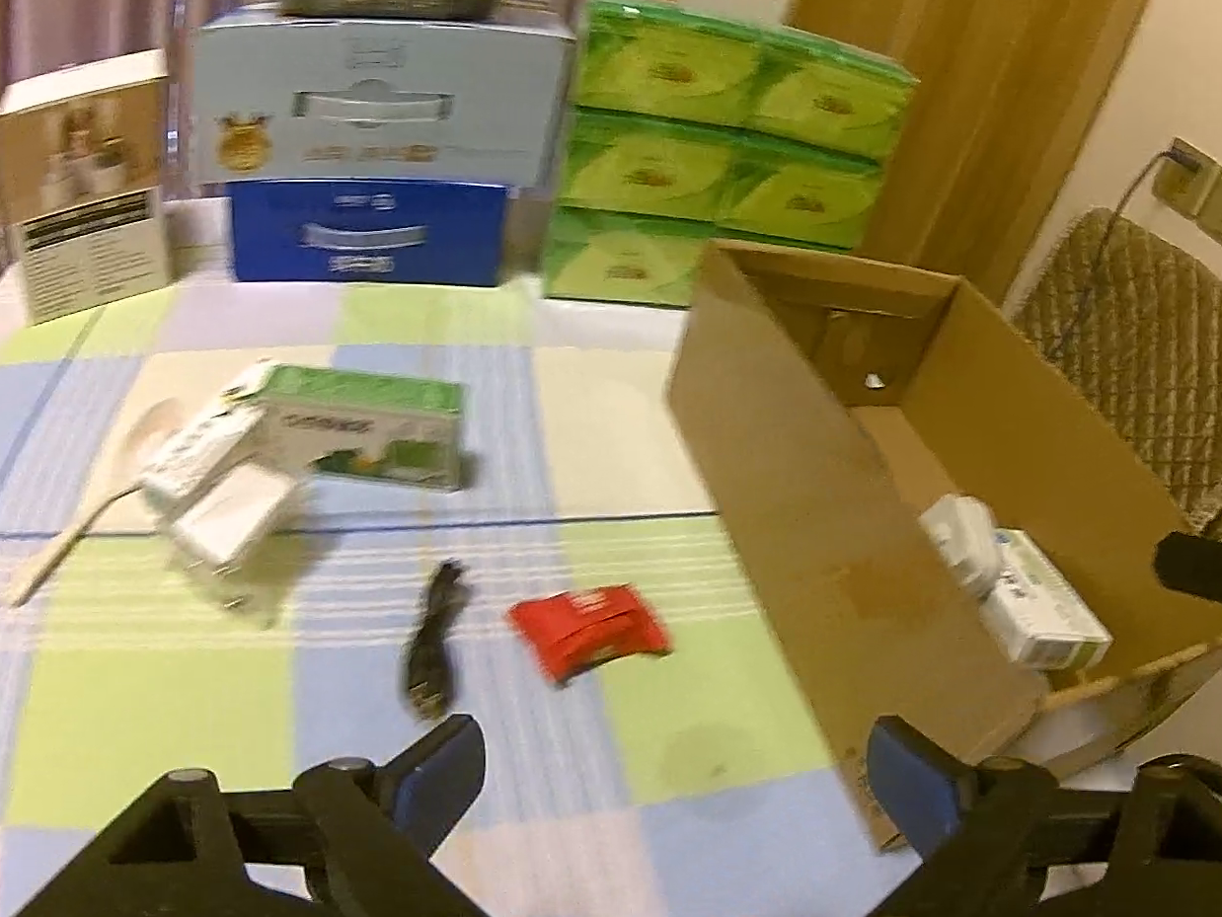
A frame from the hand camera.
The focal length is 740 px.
<question>The blue box @ x=374, y=232 is smaller than the red packet @ x=576, y=628 in real life: true or false?</question>
<answer>false</answer>
<question>Which should you avoid if you want the smaller object, the blue box @ x=374, y=232 or the red packet @ x=576, y=628?</question>
<answer>the blue box</answer>
